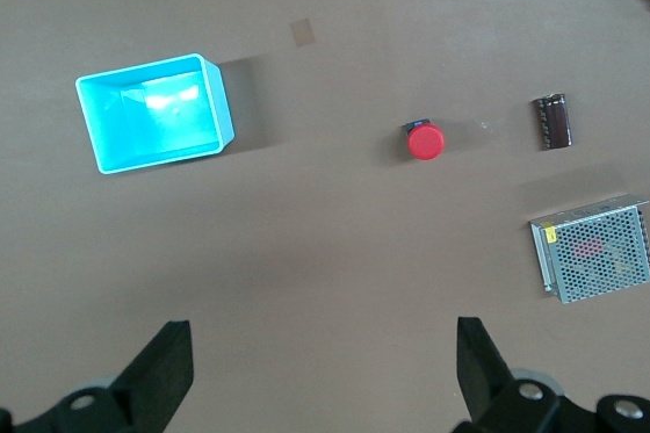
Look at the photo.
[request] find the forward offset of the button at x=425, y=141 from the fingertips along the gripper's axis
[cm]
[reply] 32.2
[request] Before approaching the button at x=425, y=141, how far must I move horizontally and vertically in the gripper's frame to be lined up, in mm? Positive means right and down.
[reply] [84, -54]
